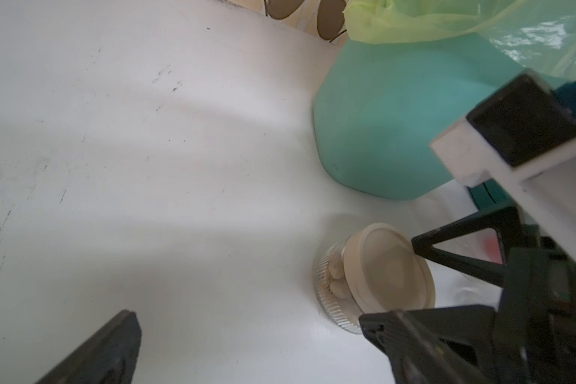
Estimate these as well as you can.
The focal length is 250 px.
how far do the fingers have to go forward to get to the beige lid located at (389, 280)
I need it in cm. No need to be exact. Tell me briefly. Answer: 9 centimeters.
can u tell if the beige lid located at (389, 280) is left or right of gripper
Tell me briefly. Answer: Right, I think.
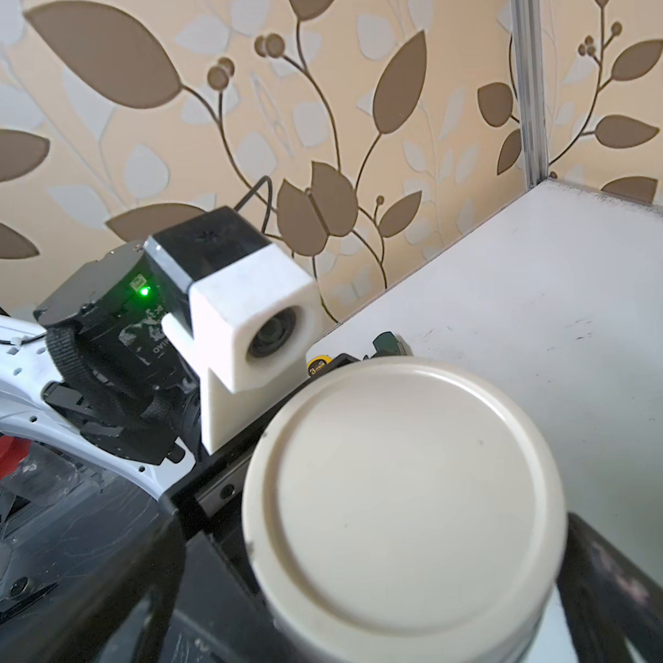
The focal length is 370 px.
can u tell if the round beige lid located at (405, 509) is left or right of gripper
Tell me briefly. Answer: Right, I think.
